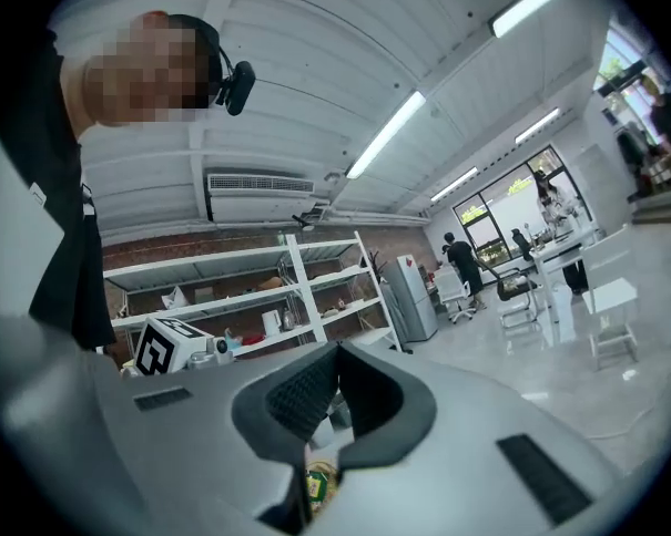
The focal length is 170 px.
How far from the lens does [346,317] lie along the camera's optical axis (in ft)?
8.202

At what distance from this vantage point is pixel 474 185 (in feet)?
11.266

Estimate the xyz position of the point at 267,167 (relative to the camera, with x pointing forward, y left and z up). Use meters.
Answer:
(1.792, 0.841, 1.225)

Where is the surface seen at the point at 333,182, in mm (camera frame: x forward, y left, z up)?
(2436, 41, 1345)

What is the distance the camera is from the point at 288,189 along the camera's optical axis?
189.2cm

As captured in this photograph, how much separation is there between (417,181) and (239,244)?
3.502 m

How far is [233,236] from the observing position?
207.2cm

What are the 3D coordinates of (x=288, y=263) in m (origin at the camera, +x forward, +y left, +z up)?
(2.224, 0.630, 0.066)

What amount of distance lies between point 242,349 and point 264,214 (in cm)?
170.2

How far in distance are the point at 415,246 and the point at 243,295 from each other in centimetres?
431.9

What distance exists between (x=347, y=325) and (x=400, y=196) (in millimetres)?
3022

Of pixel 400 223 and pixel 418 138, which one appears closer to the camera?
pixel 418 138

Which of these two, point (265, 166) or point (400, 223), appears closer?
point (265, 166)

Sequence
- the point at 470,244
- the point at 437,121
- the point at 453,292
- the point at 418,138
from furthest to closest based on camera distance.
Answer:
the point at 470,244 → the point at 453,292 → the point at 418,138 → the point at 437,121

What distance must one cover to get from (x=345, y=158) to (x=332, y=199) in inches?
28.19

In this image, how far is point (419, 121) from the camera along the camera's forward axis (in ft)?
5.216

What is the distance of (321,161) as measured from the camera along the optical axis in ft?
6.449

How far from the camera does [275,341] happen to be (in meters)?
1.346

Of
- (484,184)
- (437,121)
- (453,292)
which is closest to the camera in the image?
(437,121)

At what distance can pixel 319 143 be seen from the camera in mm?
1684

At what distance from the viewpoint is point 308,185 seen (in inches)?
79.23

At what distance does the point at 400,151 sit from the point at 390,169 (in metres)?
0.415

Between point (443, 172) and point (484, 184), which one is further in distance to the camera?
point (484, 184)
